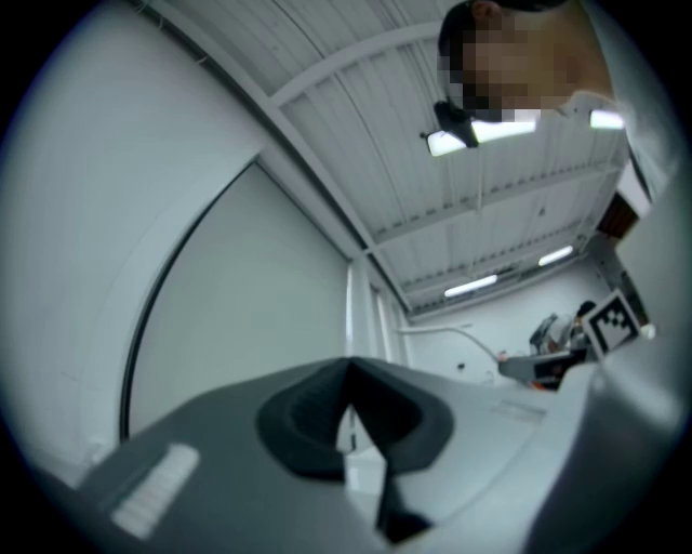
the spot at pixel x=478, y=277 camera distance:
3.01 m
the spot at pixel x=414, y=303 z-depth:
4.06 m
the spot at pixel x=369, y=277 distance to camera:
2.48 m
the spot at pixel x=468, y=371 camera range:
3.05 m
3D distance between the spot at pixel x=473, y=218 and the spot at pixel x=414, y=303:
2.66 m
the spot at pixel x=369, y=277 ↔ the spot at pixel x=468, y=371 distance:
3.49 m
